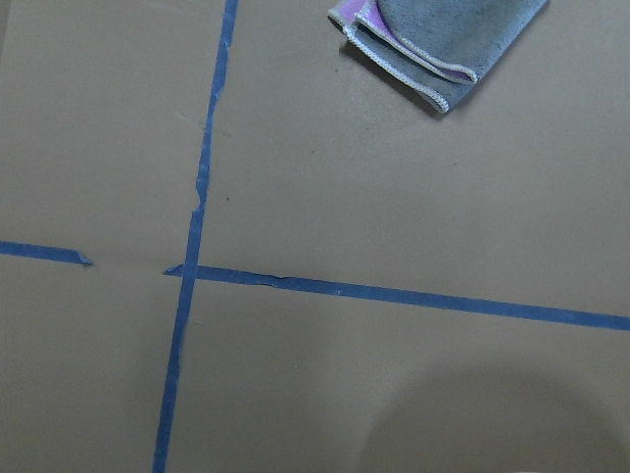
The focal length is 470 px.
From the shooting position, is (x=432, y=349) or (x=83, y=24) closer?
(x=432, y=349)

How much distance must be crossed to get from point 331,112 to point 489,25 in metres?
0.134

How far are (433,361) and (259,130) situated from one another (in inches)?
8.51

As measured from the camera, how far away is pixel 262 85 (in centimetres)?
36.7

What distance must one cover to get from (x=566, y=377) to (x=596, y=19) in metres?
0.275

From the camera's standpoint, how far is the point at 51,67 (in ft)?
1.225

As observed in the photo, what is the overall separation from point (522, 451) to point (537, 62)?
29.0 centimetres

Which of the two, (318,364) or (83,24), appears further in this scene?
(83,24)

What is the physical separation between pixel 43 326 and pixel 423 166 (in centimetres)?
30.9

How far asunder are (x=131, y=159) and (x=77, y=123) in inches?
2.08

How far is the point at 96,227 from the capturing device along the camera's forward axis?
1.181 ft

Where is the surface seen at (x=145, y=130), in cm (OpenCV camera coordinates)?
(-13.1, -8.2, 36.6)

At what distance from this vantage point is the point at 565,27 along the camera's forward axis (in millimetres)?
364

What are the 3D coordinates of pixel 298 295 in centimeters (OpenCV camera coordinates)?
(-1.2, 4.4, 35.1)

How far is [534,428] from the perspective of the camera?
0.337 m

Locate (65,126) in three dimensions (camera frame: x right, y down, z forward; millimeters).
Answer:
(-194, -86, 368)

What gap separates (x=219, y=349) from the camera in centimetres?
34.9

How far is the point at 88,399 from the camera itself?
34.8 centimetres

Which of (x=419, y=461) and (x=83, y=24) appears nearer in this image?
(x=419, y=461)

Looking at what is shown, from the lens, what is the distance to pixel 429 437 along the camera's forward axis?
338mm

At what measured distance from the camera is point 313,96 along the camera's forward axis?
0.365 meters
